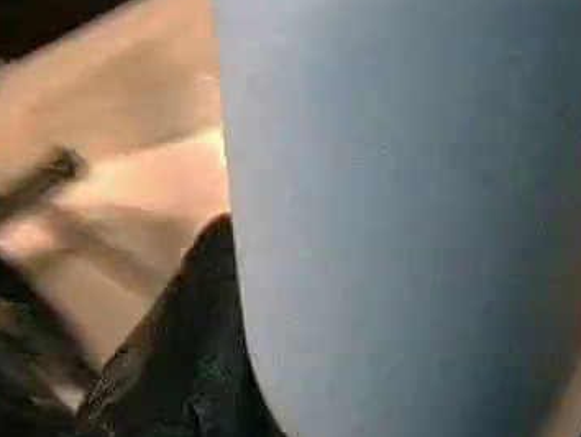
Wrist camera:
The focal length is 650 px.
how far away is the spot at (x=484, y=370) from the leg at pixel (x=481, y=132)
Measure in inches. 1.0 in.
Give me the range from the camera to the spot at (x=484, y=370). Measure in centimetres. 5.9 cm.
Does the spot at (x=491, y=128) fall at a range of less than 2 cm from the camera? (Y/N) N.
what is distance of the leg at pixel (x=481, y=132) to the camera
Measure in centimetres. 4.7 cm.
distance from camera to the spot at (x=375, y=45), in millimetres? 45 mm.
